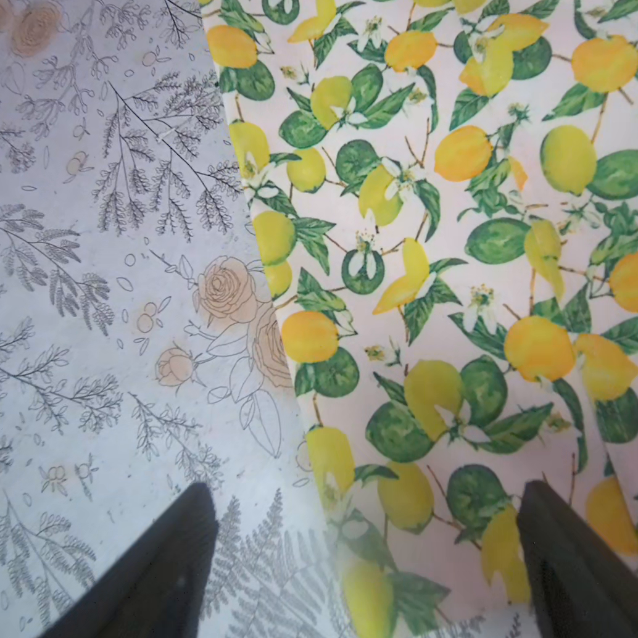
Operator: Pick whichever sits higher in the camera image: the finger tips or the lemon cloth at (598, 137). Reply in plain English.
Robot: The lemon cloth at (598, 137) is higher in the camera image.
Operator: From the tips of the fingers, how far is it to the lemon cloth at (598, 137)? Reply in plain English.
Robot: The gap is 14.8 centimeters.
